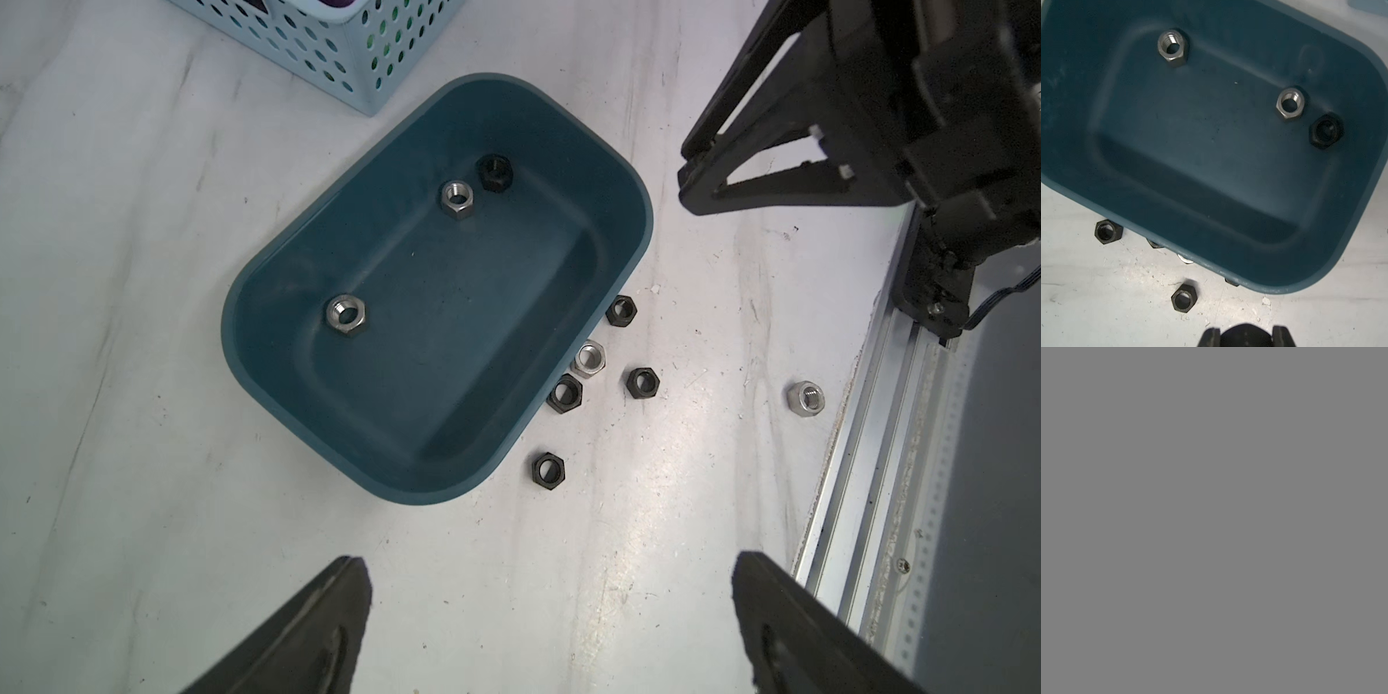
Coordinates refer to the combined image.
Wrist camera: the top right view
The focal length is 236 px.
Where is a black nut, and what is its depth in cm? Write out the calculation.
Location: (1326, 131)
Edge pixels: (1312, 143), (1340, 119)
Span in pixels = √((1340 - 1312)² + (143 - 119)²) = 37 px
Actual span ≈ 3.0 cm
Distance = focal length × actual span / span in pixels = 236 × 3.0 / 37 = 19.1 cm
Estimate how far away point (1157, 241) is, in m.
0.159
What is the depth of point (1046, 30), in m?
0.158
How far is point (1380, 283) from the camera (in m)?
0.220
